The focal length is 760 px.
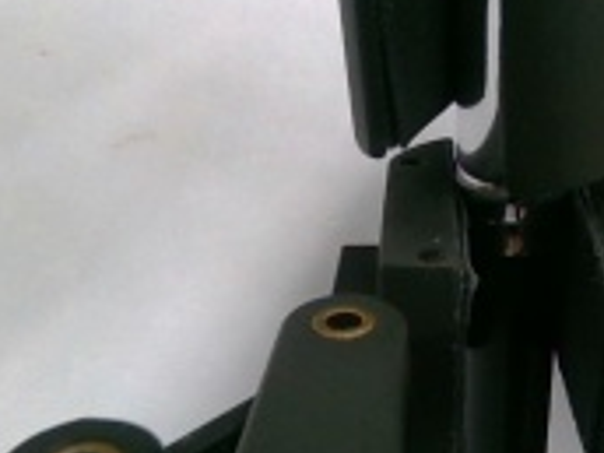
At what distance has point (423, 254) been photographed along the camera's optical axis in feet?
0.26

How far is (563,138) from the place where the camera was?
7.6cm

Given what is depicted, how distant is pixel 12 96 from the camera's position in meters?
0.20

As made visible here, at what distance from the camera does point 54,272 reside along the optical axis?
0.600ft

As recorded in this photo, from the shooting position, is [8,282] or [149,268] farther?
[149,268]

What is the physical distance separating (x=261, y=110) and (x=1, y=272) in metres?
0.10

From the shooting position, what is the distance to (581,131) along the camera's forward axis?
7.5cm

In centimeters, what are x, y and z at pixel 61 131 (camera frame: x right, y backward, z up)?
(-6.0, -20.6, 2.5)

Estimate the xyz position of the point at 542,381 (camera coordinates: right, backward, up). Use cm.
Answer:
(3.2, -9.7, -2.0)

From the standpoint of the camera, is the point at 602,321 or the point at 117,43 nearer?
the point at 602,321

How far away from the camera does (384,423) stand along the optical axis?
6.0cm

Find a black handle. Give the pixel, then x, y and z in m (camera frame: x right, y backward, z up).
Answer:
[507,426], at (0.027, -0.097, -0.026)

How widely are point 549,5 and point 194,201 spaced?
15.5 cm

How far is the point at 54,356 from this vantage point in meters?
0.17

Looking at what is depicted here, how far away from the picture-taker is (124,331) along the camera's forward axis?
0.18 meters

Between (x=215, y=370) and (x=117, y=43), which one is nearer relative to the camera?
(x=215, y=370)

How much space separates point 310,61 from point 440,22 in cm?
18.6

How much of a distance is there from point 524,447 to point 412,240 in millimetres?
37
